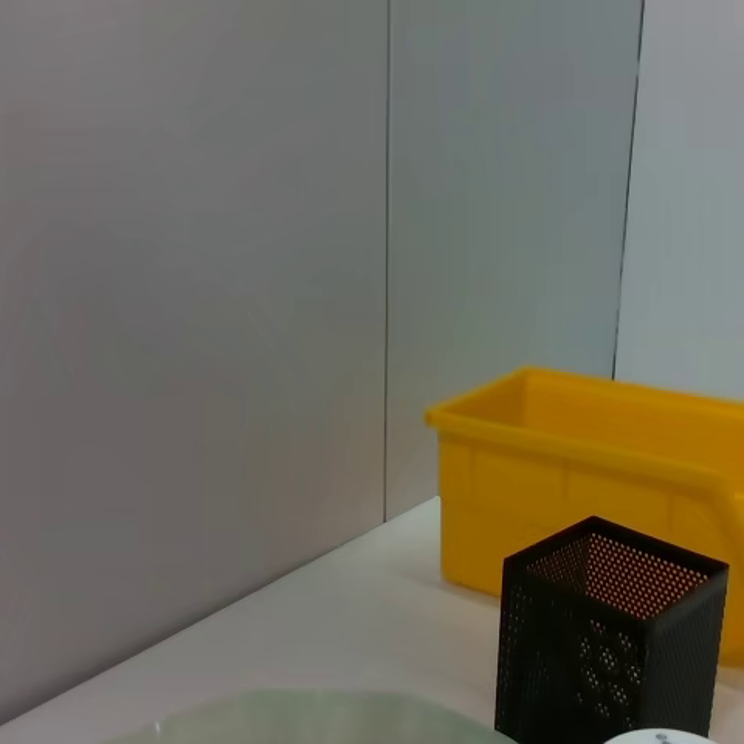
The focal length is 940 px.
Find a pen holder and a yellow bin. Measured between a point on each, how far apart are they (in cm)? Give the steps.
Pen holder: pixel (608, 636), depth ≈ 37.6 cm
Yellow bin: pixel (623, 465), depth ≈ 51.9 cm
Gap in the image plane ≈ 6.5 cm
Depth gap = 51.9 − 37.6 = 14.3 cm
Straight-line distance = √(gap in the image plane² + depth gap²) = √(6.5² + 14.3²) = 15.7 cm
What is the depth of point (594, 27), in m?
0.845
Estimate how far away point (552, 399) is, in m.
0.679
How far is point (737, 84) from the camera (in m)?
0.893
